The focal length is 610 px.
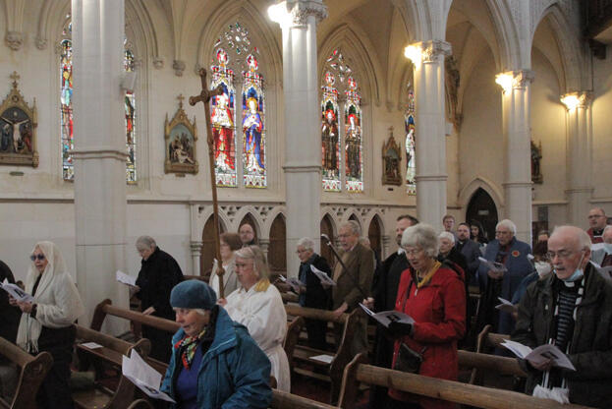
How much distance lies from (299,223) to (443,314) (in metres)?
6.46

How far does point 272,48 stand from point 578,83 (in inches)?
345

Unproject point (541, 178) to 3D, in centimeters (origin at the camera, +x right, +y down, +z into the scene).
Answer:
(725, -80, 1855)

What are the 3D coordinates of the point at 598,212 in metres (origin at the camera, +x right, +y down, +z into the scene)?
(3.34, 0.10, 6.86)

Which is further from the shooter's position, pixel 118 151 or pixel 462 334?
pixel 118 151

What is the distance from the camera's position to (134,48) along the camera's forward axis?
1307 cm

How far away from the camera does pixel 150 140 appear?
12926 millimetres

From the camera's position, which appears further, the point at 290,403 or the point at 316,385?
the point at 316,385

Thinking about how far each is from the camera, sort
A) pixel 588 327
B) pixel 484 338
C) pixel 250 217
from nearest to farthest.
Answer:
pixel 588 327 < pixel 484 338 < pixel 250 217

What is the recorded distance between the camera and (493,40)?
16.1m

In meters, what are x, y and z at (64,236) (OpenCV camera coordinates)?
(-4.38, 0.58, 11.32)

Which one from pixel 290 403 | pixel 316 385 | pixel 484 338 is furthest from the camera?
pixel 316 385

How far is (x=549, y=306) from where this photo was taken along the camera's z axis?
9.48 ft

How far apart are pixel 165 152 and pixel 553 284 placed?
36.5ft

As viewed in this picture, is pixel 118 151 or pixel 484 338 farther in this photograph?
pixel 118 151

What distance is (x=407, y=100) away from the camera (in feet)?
61.3

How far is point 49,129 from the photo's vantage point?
1156 cm

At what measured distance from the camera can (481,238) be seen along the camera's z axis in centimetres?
1297

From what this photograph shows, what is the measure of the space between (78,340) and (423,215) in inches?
303

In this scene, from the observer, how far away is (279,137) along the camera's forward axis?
1523cm

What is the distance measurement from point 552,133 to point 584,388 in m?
17.0

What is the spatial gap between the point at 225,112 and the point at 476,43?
29.6ft

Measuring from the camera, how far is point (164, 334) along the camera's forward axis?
6524 millimetres
